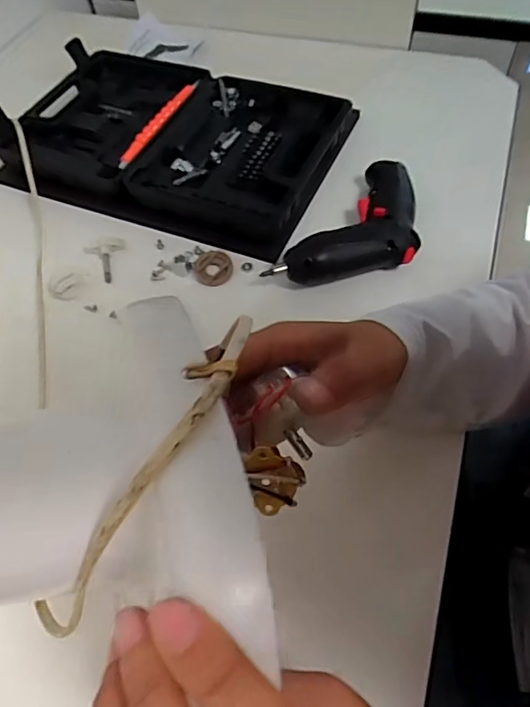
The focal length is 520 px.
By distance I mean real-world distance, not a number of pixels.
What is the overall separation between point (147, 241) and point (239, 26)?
1.359 feet

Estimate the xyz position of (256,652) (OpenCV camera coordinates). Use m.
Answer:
(-0.002, 0.072, 0.128)

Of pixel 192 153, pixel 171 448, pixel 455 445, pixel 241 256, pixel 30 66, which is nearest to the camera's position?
pixel 171 448

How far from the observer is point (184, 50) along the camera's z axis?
0.717 meters

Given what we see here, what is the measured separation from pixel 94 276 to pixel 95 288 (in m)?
0.018

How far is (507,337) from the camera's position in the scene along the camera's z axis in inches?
13.17

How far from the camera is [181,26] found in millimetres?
761

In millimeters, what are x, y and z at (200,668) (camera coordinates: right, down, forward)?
(-14, 70, 117)

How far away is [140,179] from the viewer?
51.0 centimetres

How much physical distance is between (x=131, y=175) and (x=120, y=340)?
0.173m

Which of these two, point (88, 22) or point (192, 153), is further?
point (88, 22)

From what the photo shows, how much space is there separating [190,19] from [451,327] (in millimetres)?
670

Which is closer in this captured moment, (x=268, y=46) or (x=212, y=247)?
(x=212, y=247)

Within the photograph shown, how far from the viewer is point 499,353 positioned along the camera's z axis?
0.335m

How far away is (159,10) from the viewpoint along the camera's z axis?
73.9 centimetres

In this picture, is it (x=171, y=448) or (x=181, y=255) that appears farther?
(x=181, y=255)

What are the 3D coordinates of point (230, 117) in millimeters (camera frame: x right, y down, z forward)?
(-39, -268, 591)

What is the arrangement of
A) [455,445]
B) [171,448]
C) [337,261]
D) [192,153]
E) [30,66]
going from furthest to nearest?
[30,66], [192,153], [337,261], [455,445], [171,448]

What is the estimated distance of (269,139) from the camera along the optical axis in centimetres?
52.7

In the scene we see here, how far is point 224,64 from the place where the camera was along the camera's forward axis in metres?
0.773

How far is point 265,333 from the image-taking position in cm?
25.0

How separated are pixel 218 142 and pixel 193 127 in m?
0.031
